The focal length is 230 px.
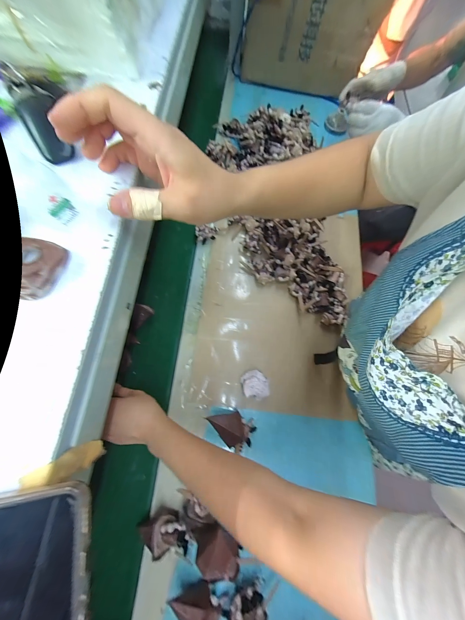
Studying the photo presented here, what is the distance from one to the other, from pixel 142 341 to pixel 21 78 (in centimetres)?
43.3

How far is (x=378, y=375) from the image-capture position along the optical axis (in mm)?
213

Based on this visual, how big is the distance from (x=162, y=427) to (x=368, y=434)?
1.311 feet

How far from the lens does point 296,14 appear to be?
656mm

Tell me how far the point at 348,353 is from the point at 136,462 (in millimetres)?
455

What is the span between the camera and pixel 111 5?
0.642 ft

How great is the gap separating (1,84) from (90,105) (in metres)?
0.160

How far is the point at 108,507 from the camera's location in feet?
1.327

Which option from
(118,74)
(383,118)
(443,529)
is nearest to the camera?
(443,529)

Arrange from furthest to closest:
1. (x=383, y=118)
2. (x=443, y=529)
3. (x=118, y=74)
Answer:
(x=383, y=118)
(x=118, y=74)
(x=443, y=529)

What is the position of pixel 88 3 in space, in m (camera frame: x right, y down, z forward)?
(-0.118, -0.252, 0.190)

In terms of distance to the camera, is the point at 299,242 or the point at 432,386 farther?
the point at 299,242

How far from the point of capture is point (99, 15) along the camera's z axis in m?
0.198

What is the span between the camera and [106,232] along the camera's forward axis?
196 millimetres

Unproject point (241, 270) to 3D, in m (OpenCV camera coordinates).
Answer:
(0.023, -0.103, 0.598)

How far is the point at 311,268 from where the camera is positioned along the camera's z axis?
23.14 inches

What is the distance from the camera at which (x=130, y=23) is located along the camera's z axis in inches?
8.65

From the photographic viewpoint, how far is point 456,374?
181mm

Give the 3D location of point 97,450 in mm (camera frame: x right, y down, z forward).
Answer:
(-110, 115, 189)

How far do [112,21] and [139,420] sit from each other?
438 millimetres

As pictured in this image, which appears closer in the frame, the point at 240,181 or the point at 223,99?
the point at 240,181

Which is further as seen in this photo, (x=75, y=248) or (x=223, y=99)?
(x=223, y=99)

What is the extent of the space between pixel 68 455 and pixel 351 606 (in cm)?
24.4
